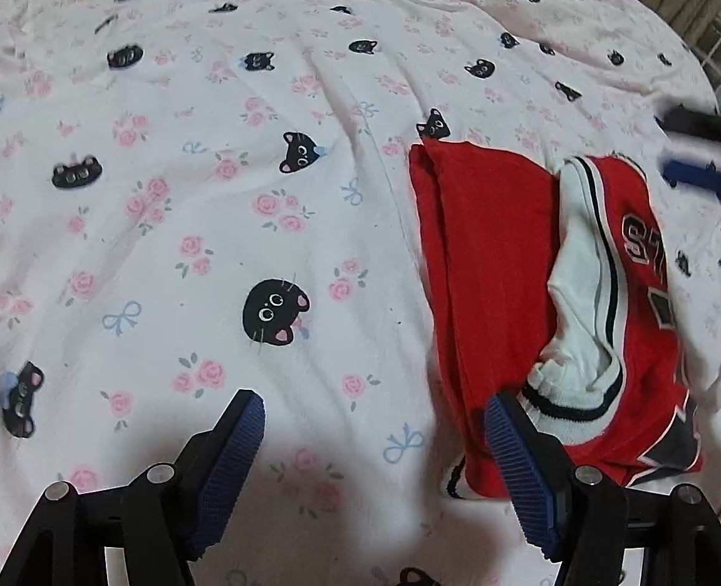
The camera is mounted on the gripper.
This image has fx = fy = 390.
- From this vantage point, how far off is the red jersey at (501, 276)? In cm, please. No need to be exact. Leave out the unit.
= 18
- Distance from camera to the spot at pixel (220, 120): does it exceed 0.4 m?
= nope
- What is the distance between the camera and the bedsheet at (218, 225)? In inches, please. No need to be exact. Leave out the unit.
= 7
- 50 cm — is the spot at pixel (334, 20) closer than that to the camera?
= yep
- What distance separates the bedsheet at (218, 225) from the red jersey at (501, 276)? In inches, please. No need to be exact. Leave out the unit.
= 5
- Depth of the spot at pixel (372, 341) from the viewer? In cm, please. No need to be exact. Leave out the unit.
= 16
